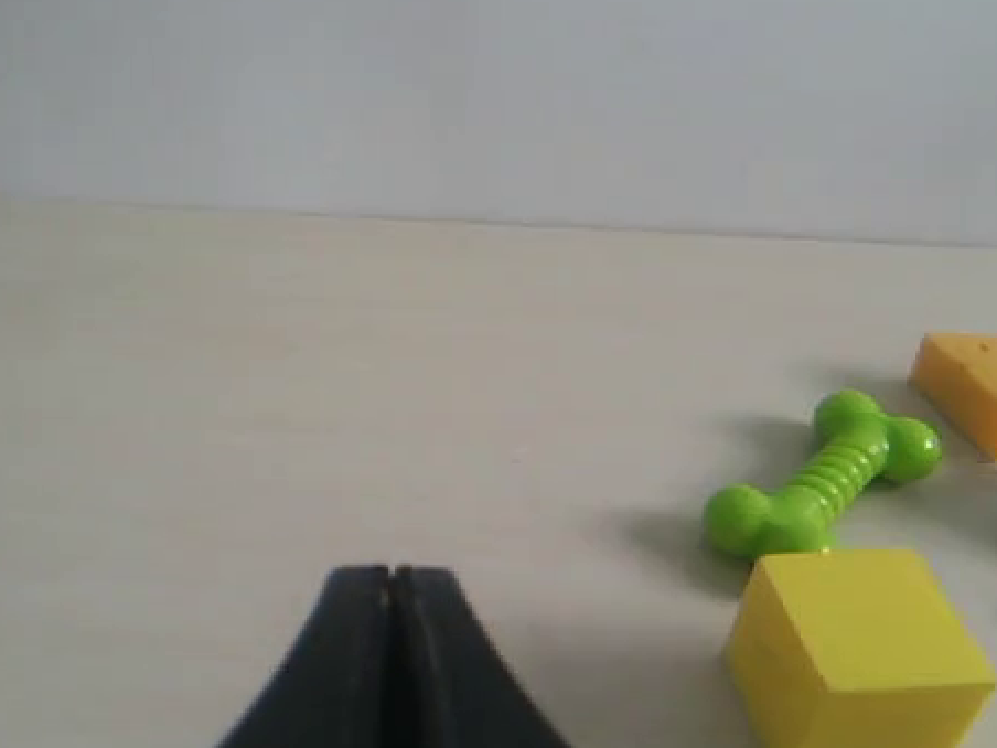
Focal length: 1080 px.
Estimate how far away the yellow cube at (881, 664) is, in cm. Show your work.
Real size ~ 8.9 cm
Opposite edges: (732, 674), (987, 658)
Apparent size = sqrt((987 - 732)**2 + (674 - 658)**2) = 256 px
Depth = focal length * real size / apparent size = 1080 * 8.9 / 256 = 37.5 cm
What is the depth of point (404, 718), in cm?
9.4
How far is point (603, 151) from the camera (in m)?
0.683
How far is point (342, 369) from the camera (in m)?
0.584
